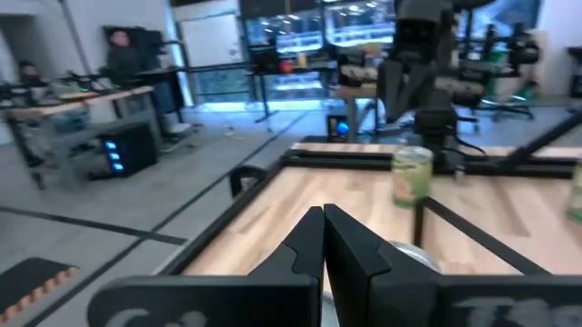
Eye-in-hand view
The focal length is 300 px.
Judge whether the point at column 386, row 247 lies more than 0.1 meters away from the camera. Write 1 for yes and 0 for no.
0
